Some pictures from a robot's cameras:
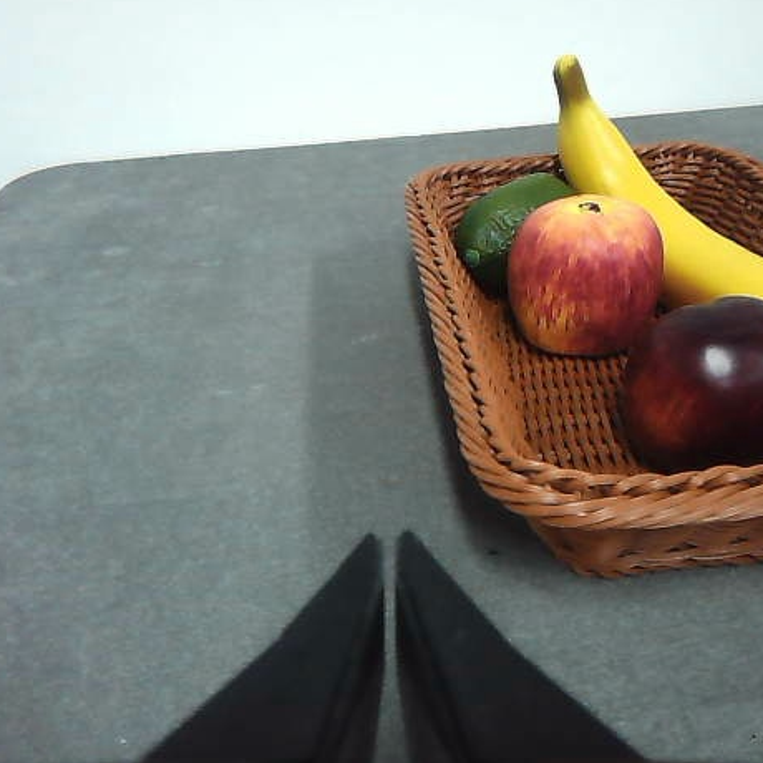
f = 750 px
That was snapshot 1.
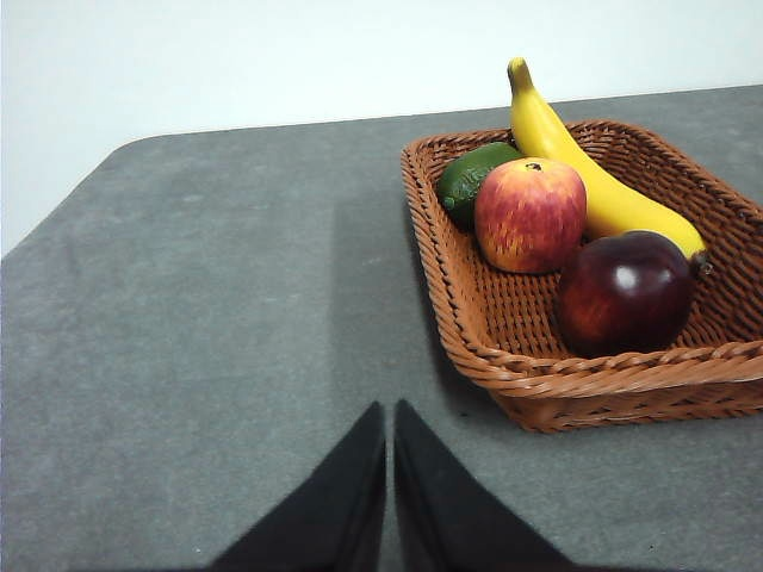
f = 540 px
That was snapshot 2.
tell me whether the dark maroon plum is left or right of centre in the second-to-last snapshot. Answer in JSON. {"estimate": "right"}
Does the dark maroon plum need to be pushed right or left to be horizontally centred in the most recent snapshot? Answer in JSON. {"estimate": "left"}
